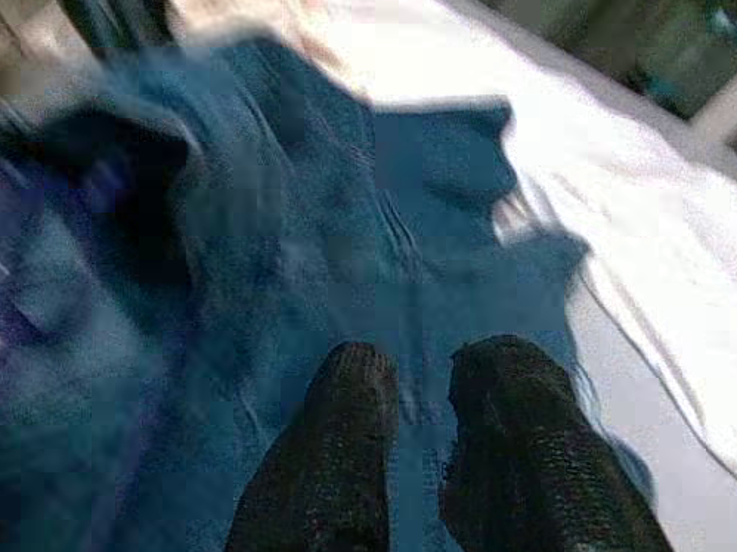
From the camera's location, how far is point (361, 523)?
0.059 metres

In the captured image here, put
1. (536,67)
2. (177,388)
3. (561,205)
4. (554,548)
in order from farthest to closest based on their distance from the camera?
1. (536,67)
2. (561,205)
3. (177,388)
4. (554,548)

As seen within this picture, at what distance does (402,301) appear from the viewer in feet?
0.985

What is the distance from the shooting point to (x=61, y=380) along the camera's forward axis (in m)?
0.217

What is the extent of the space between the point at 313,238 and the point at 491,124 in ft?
0.620

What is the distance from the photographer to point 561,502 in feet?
0.197

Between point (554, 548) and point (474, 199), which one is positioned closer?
point (554, 548)

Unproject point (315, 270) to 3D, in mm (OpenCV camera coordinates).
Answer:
(-26, -2, 288)

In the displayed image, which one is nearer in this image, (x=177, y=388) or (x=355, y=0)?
(x=177, y=388)

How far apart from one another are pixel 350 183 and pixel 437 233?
6.7 centimetres

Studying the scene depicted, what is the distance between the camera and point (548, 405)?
0.074 m

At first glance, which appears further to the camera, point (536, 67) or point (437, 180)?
point (536, 67)

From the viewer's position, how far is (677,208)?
1.888 feet

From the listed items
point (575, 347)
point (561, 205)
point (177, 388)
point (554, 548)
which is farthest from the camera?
point (561, 205)

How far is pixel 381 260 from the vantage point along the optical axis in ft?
1.009

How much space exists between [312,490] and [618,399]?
0.357 meters

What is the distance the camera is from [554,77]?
0.649 m

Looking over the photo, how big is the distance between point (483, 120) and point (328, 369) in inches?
14.24

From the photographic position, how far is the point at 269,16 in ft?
1.360

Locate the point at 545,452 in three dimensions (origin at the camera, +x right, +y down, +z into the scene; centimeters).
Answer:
(2.0, 2.0, 6.6)

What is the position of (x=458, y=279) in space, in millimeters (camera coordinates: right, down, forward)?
(47, 2, 314)

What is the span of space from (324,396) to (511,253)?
26.5cm

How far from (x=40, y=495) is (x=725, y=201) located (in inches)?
26.56
